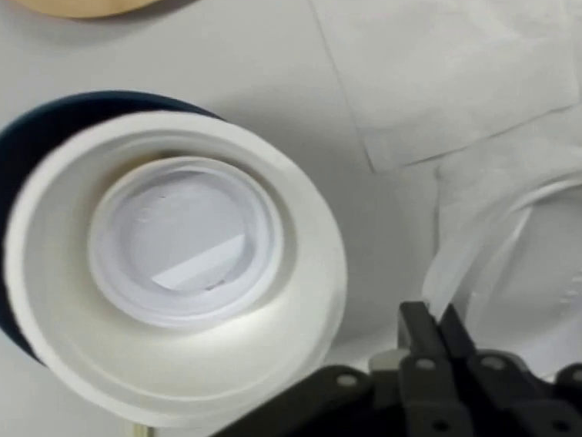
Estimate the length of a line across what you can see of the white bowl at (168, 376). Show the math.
True size ≈ 15.0 cm
Edge pixels: (34, 349), (310, 183)
Apparent size = √((310 - 34)² + (349 - 183)²) = 322 px
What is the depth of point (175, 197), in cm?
27.4
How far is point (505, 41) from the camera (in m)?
0.297
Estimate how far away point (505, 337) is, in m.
0.195
